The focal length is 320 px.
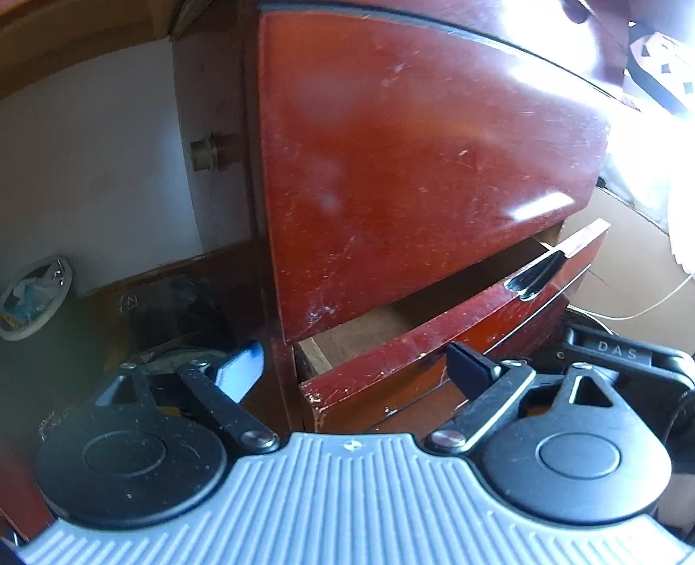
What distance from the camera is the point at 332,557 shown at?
0.112ft

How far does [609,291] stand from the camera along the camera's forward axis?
2.137 feet
